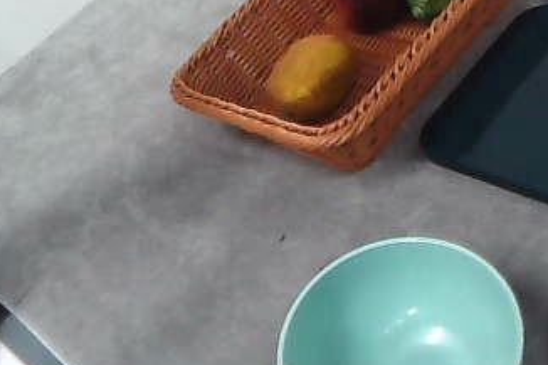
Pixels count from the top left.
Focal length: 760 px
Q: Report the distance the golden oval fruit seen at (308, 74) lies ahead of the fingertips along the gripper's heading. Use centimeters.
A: The golden oval fruit seen at (308, 74): 42.2cm.
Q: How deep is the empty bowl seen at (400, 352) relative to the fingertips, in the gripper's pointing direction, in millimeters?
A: 232mm or so.
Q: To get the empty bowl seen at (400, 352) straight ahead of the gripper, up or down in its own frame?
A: Go down.
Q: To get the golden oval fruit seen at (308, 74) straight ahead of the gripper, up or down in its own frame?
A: Shift down.
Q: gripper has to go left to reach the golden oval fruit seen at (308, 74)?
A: No
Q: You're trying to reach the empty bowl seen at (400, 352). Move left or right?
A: I'd say right.
